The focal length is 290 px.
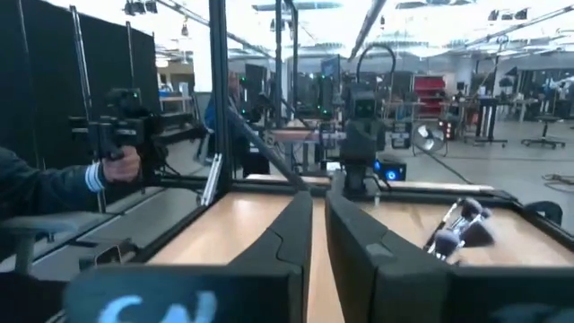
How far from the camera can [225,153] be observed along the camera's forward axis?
90.1cm

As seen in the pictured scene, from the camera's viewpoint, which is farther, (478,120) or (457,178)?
(478,120)

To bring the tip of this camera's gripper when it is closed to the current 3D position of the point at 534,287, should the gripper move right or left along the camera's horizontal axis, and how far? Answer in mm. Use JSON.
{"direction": "right", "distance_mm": 20}

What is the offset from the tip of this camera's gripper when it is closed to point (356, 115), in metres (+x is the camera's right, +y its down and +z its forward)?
(0.133, -0.115, 0.494)

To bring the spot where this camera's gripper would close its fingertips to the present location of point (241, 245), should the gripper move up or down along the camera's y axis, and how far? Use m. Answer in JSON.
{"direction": "down", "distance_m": 0.145}

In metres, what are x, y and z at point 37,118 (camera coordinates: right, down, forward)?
(-1.958, -0.342, 2.280)

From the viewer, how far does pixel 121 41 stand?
125.52 inches

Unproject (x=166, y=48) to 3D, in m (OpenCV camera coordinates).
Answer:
(-1.713, -1.631, 4.159)

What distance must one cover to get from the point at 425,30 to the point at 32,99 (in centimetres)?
494.1

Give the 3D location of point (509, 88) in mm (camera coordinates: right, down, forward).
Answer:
(3533, -1170, 4588)

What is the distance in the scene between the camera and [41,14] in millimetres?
2356

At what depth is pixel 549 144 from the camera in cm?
455.8

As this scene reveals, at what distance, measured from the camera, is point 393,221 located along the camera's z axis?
0.67 meters

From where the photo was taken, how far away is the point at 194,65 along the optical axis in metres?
4.22

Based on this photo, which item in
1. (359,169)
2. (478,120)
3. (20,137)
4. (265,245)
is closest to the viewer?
(265,245)

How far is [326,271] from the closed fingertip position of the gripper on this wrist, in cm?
39.9

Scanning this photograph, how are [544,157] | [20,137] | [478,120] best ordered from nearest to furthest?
1. [20,137]
2. [544,157]
3. [478,120]

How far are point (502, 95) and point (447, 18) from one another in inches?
59.20

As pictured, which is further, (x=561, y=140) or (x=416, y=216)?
(x=561, y=140)

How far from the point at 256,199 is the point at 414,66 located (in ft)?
15.13

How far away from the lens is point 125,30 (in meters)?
3.23

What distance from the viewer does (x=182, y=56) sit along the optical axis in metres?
4.21

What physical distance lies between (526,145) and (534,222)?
5.13 m

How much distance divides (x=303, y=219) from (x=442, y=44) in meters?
5.41

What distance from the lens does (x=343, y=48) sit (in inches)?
180.97

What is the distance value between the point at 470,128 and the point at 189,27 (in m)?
4.57
